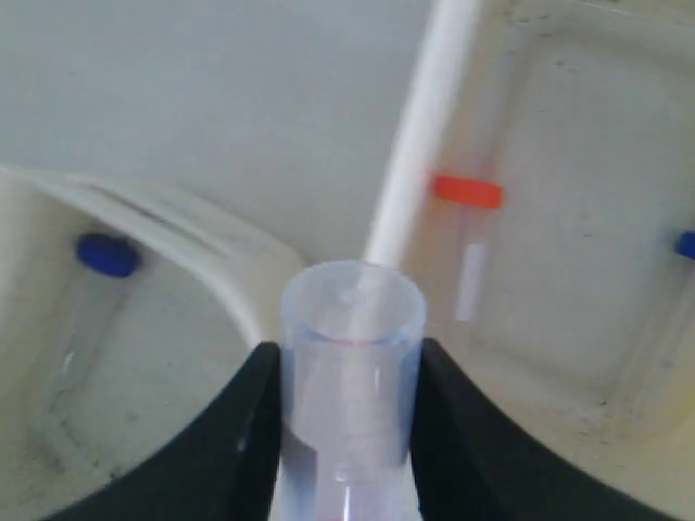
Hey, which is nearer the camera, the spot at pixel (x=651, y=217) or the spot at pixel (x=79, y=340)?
spot at pixel (x=651, y=217)

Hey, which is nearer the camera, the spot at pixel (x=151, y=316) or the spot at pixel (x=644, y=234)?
spot at pixel (x=644, y=234)

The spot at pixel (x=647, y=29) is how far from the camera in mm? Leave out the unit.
279

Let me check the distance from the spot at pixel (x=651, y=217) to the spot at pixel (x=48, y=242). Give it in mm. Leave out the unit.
340

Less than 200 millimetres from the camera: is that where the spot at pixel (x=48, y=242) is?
no

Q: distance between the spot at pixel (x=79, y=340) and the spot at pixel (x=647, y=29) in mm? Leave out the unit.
390

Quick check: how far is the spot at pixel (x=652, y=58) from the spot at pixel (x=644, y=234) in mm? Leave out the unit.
92

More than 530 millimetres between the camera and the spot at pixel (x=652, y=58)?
no

